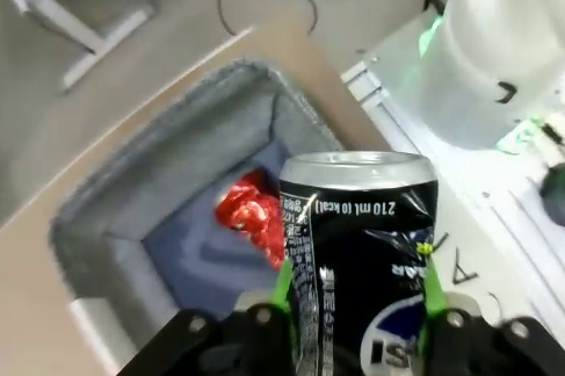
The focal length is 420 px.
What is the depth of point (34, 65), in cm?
103.0
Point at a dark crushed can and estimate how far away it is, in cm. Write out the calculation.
Pixel: (357, 209)
Endpoints: (292, 280), (422, 280)
Size in the image = 422 − 292 = 130 px
Actual size ≈ 4.2 cm
Distance = focal length × actual size ÷ size in the image = 420 × 4.2 ÷ 130 = 13.6 cm
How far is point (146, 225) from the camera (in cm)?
31.4
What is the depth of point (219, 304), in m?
0.30
